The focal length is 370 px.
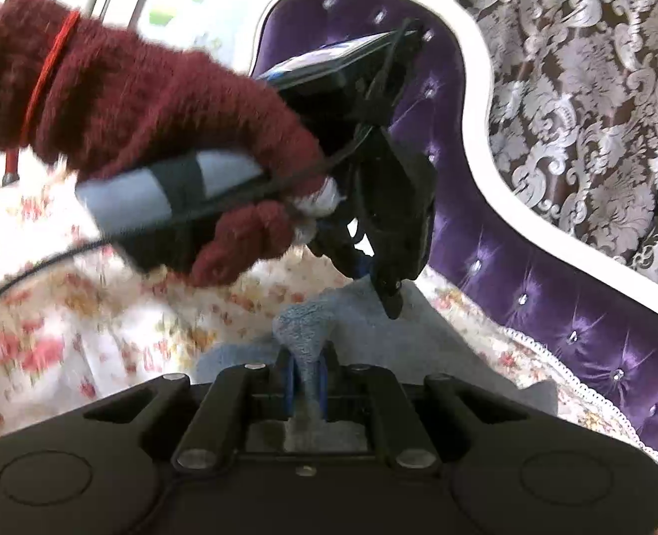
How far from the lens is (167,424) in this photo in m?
0.07

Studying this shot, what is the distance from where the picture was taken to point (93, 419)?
63 mm

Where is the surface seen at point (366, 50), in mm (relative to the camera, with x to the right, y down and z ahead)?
(18, -97, 147)

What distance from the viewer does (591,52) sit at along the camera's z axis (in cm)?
42.0

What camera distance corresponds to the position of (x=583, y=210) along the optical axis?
0.51 m

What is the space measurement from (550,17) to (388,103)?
0.61m

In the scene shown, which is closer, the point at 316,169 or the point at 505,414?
the point at 505,414

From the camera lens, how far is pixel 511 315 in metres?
0.50

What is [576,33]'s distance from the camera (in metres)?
0.42

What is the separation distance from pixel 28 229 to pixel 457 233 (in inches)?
22.60

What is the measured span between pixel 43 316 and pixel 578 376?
0.59 meters

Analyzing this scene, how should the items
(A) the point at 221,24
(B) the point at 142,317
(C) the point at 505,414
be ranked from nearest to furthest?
(C) the point at 505,414 → (B) the point at 142,317 → (A) the point at 221,24

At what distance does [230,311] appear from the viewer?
0.883 feet

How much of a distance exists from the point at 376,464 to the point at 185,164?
11.2 cm

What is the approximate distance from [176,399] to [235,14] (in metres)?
0.83

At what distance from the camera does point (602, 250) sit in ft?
1.50

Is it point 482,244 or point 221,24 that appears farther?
point 221,24

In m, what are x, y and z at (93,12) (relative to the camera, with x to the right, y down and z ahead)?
(-0.579, -0.644, 0.629)

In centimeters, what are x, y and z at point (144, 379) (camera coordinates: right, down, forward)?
(-9.9, 6.1, 17.8)

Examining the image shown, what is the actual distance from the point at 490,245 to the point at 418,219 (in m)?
0.41

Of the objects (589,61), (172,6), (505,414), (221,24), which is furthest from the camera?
(221,24)

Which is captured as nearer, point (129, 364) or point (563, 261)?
point (129, 364)

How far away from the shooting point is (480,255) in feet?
1.78
